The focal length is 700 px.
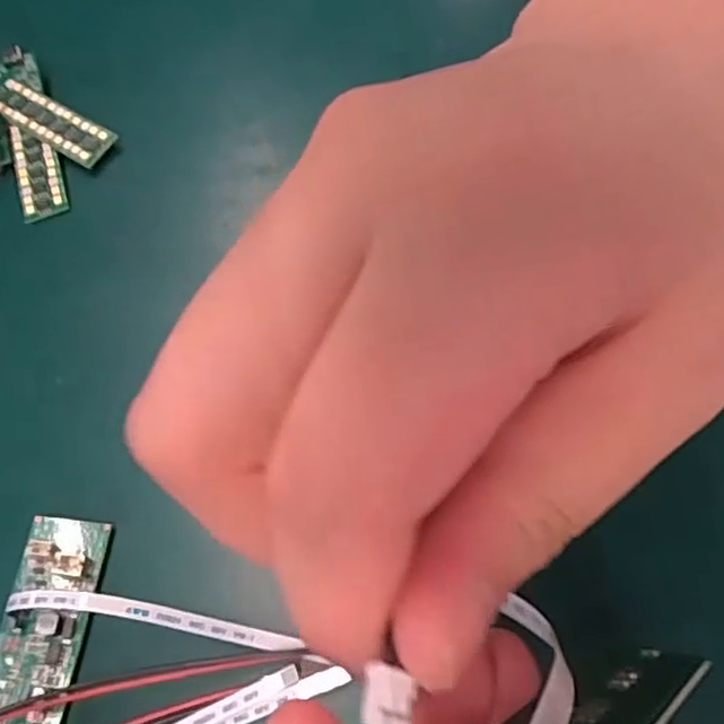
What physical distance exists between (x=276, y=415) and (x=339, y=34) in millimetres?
550

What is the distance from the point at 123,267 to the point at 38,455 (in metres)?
0.072

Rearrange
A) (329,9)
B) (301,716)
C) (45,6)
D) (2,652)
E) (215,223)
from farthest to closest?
1. (329,9)
2. (45,6)
3. (215,223)
4. (2,652)
5. (301,716)

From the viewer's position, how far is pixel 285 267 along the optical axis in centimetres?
8.2

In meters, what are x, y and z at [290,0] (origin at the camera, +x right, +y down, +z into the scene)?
(-0.054, -0.273, 0.522)

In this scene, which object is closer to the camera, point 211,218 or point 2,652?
point 2,652

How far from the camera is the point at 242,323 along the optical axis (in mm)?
82

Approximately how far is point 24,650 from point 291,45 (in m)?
0.500

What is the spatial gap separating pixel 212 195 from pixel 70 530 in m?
0.125

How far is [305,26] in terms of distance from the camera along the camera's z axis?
54.4 cm

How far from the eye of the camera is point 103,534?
201 mm

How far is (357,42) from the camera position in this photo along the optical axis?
0.572 m

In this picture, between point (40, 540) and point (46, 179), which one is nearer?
point (40, 540)

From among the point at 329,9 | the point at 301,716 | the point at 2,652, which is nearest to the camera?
the point at 301,716

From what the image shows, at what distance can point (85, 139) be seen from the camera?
0.267 m

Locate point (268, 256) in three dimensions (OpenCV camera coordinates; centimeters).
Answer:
(-1.1, -1.3, 8.3)

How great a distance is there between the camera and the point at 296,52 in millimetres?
564

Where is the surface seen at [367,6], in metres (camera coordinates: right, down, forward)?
(0.004, -0.280, 0.544)

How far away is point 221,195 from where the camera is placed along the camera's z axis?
0.254 meters

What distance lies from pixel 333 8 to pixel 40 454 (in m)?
0.447

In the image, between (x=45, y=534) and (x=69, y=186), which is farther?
(x=69, y=186)

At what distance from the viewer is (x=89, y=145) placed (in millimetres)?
267

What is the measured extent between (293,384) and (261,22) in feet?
1.726
